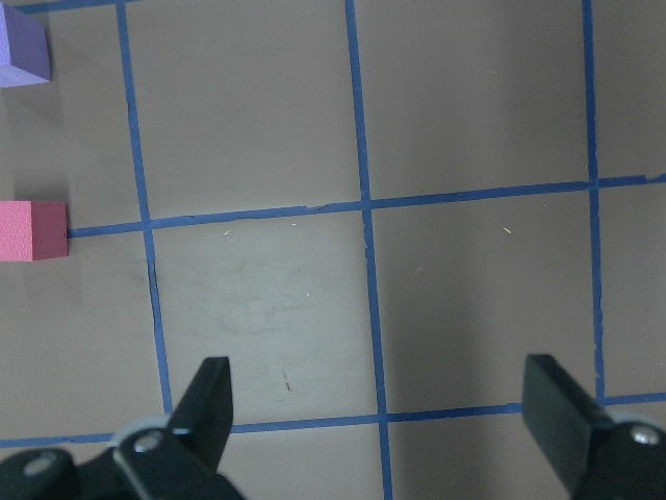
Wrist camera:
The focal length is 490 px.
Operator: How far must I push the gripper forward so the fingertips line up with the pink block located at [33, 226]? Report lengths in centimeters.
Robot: Approximately 31.4 centimeters.
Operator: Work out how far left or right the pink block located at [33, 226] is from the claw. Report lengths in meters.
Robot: 0.320 meters left, roughly.
